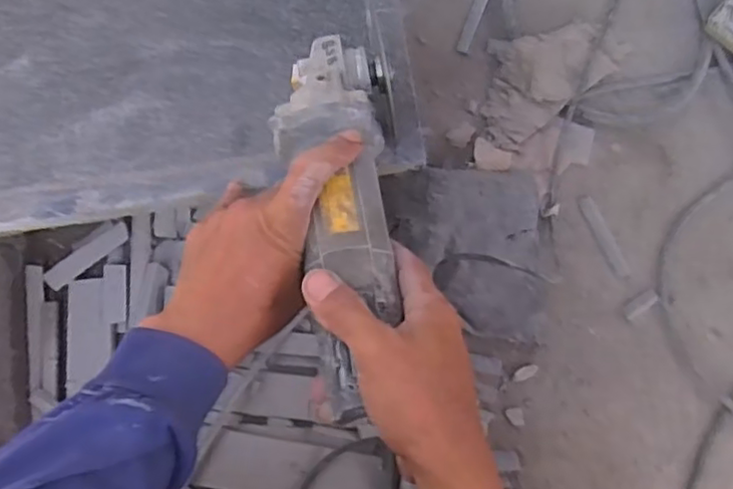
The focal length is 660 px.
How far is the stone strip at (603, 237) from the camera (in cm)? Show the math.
Edges: (582, 195), (625, 279)
True size ≈ 10.7 cm
Apparent size = √((625 - 582)² + (279 - 195)²) = 94 px
Depth = focal length · true size / apparent size = 660 · 10.7 / 94 = 75.1 cm
